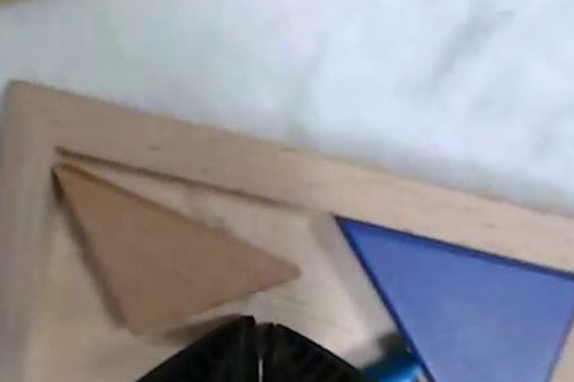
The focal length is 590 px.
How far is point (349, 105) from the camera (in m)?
0.110
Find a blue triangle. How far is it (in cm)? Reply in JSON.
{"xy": [468, 317], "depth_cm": 11.4}
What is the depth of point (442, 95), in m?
0.110
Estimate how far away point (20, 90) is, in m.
0.103
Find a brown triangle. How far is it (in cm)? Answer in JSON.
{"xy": [164, 251], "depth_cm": 11.1}
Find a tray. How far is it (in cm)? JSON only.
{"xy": [28, 225], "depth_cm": 10.9}
